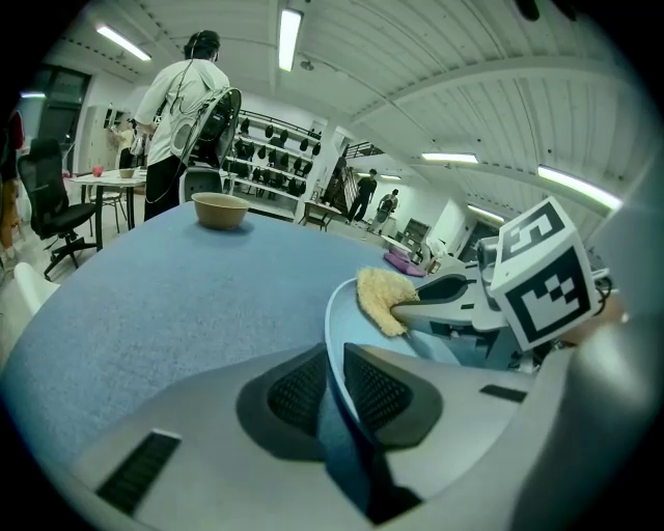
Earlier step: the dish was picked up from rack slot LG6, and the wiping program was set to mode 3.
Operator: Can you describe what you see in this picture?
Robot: A gripper holds a light blue dish over a blue table while another gripper with marker patterns holds a fluffy yellowish sponge against it, with a tan bowl on the table and several people in a large white room behind.
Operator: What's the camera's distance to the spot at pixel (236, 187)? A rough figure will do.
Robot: 9 feet
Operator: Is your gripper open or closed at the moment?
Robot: Closed on an object
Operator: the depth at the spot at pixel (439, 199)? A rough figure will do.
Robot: 12 feet
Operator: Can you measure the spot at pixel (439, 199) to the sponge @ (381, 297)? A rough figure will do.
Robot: 16 feet
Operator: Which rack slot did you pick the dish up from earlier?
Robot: I picked the dish up from rack slot LG6.
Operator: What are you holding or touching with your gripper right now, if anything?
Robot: The rim of a light blue dish
